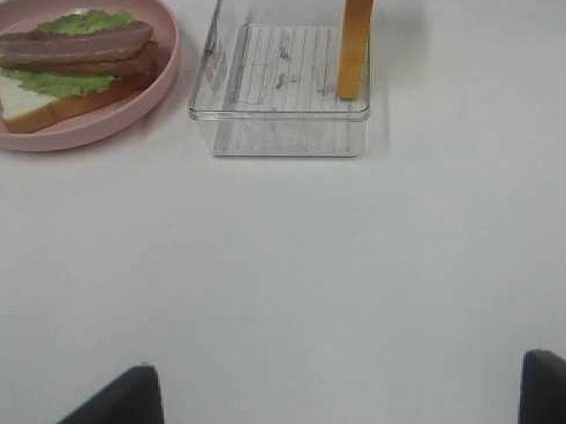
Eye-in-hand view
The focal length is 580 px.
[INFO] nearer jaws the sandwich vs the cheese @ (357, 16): The cheese
